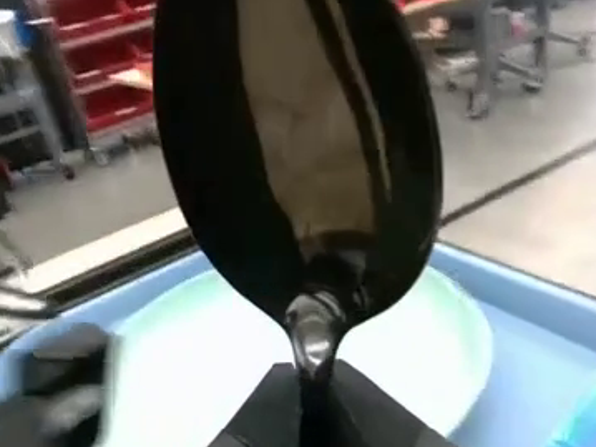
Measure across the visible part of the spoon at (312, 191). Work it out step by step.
Real size: about 5.0 cm
Opposite edges: (184, 217), (440, 166)
Size in the image = sqrt((440 - 184)^2 + (217 - 166)^2) = 261 px
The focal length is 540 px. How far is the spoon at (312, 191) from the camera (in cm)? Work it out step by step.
Distance from the camera = focal length * real size / size in the image = 540 * 5.0 / 261 = 10.3 cm
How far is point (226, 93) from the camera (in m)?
0.099
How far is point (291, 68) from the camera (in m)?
0.093
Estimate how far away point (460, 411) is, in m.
0.268
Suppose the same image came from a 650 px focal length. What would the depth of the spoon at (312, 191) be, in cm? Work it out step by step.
Distance from the camera = focal length * real size / size in the image = 650 * 5.0 / 261 = 12.5 cm
